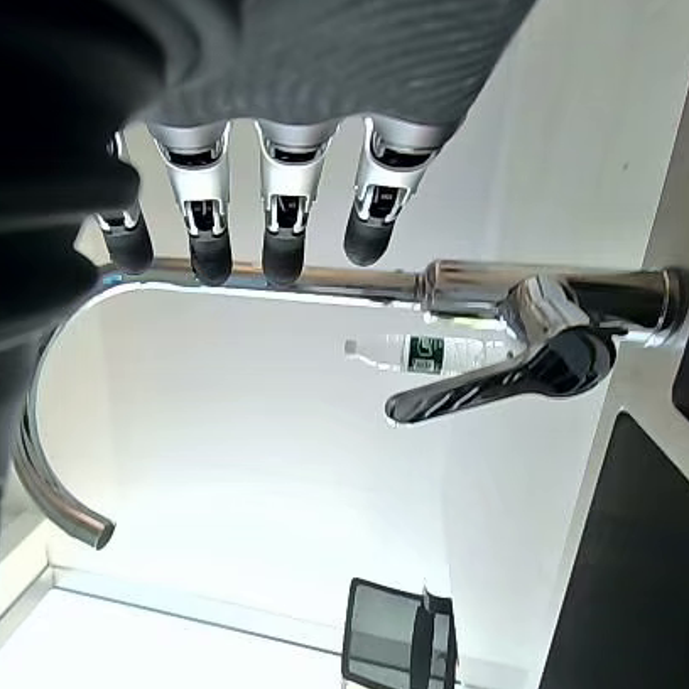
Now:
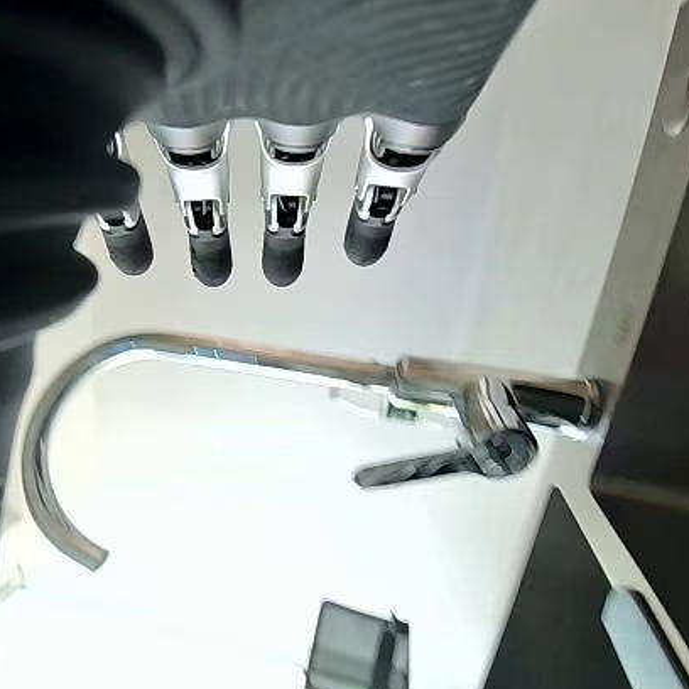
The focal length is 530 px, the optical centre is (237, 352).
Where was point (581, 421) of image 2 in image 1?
[657, 321]
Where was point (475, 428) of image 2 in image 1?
[530, 333]
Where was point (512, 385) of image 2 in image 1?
[569, 282]
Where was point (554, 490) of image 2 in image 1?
[621, 416]
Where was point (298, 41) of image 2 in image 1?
on the gripper
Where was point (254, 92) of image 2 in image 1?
on the gripper
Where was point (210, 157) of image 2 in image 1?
on the gripper
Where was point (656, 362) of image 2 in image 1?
out of view
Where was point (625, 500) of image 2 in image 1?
out of view
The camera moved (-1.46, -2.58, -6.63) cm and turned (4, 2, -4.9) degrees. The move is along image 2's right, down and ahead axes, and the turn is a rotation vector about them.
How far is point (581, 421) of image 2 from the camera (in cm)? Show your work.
In image 1: (657, 321)
Lens distortion: small
Without the rotation = (657, 321) rotated by (-4, -2, 4.9) degrees = (627, 393)
Shift in x = 627 − 581 = 46 px
Pixels from centre = 627 − 237 = 390 px
Depth = (focal length × move right − pixels from centre × move ahead) ÷ shift = (530 × (-1.46) − 390 × (-6.63)) ÷ 46 = (-773.8 − (-2585.7)) ÷ 46 = 1811.9 ÷ 46 = 39.4 cm
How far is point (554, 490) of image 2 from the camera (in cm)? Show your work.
In image 1: (621, 416)
Lens distortion: small
Without the rotation = (621, 416) rotated by (-4, -2, 4.9) degrees = (590, 483)
Shift in x = 590 − 554 = 36 px
Pixels from centre = 590 − 237 = 353 px
Depth = (focal length × move right − pixels from centre × move ahead) ÷ shift = (530 × (-1.46) − 353 × (-6.63)) ÷ 36 = (-773.8 − (-2340.39)) ÷ 36 = 1566.59 ÷ 36 = 43.5 cm
